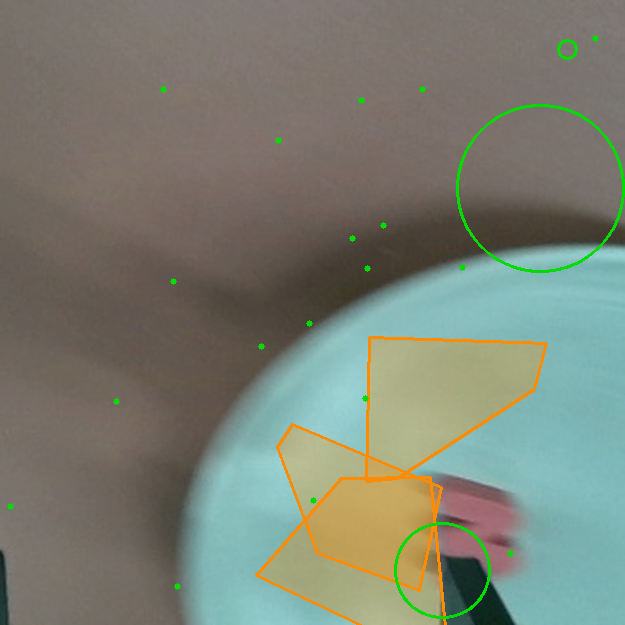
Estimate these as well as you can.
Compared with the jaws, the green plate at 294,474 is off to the right.
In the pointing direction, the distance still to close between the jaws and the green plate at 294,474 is 4.8cm.
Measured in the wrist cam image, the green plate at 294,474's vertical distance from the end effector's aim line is 0.6cm up.
